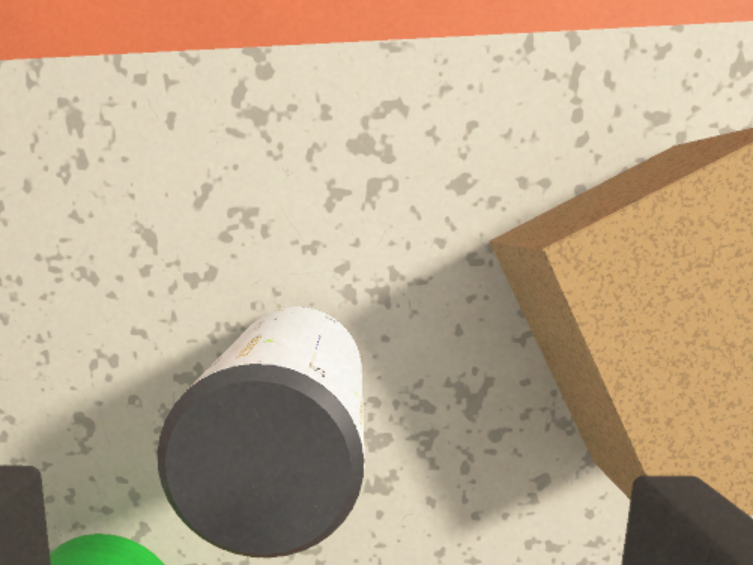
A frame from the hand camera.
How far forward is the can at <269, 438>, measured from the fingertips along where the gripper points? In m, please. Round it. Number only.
0.08
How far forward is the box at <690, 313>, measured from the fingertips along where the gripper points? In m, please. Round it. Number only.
0.12
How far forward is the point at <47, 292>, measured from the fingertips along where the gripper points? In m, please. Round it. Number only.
0.20
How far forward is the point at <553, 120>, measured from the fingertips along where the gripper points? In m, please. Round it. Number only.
0.20
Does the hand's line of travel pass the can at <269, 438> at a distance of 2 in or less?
Yes
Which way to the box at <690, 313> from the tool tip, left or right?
right
